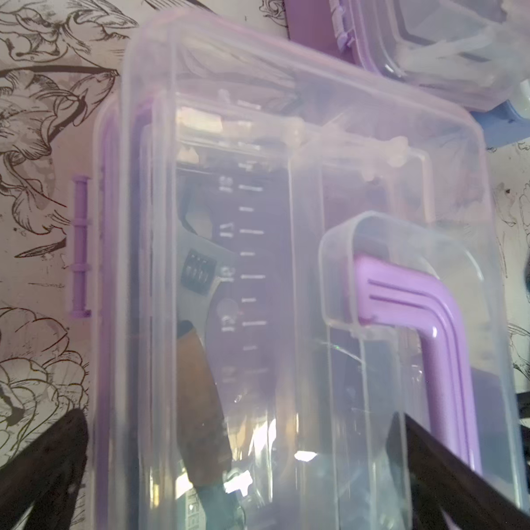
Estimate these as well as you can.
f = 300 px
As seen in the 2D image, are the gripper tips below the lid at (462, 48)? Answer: yes
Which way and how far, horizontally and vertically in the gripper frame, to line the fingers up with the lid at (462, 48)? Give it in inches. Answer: right: 5.3 inches; up: 4.5 inches
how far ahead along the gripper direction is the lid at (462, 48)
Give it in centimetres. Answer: 15.0 centimetres
